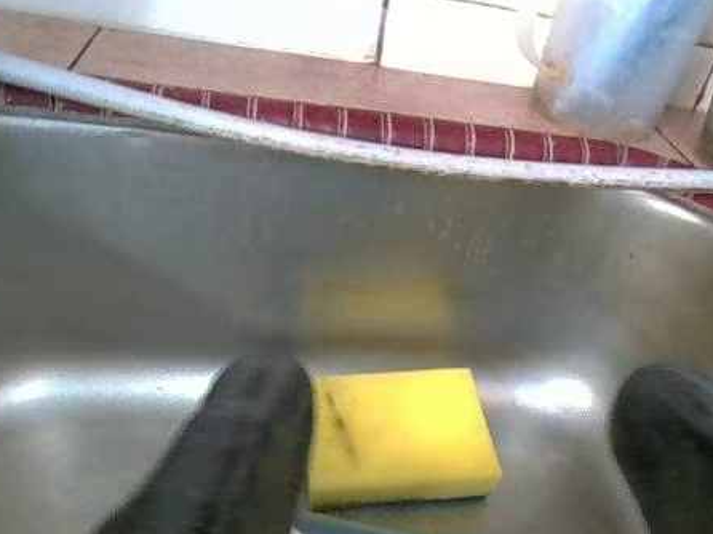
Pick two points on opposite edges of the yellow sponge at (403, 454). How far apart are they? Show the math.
Real span ≈ 6.9 cm
Endpoints: (400, 371), (406, 503)
Span in pixels = √((406 - 400)² + (503 - 371)²) = 132 px
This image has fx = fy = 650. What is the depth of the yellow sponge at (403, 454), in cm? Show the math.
Depth = focal length × real span / span in pixels = 650 × 6.9 / 132 = 34.0 cm
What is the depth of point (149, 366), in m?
0.322
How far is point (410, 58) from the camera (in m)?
0.336
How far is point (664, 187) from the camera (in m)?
0.298
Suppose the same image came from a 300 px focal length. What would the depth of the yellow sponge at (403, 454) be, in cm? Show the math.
Depth = focal length × real span / span in pixels = 300 × 6.9 / 132 = 15.7 cm
